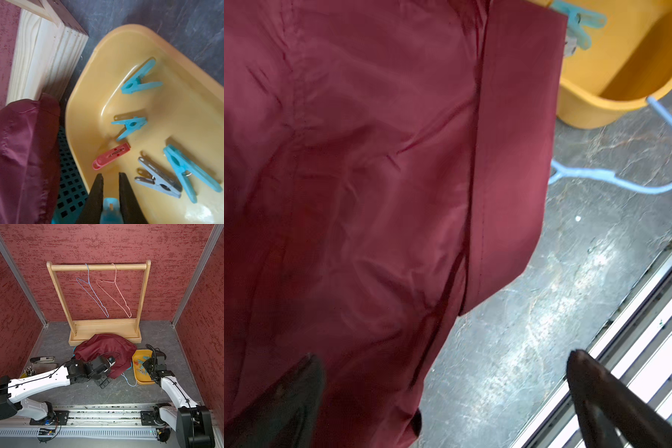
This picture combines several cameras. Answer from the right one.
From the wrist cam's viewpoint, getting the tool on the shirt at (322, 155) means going up.
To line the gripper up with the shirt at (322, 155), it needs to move 69 mm left.
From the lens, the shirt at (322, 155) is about 140 mm away.
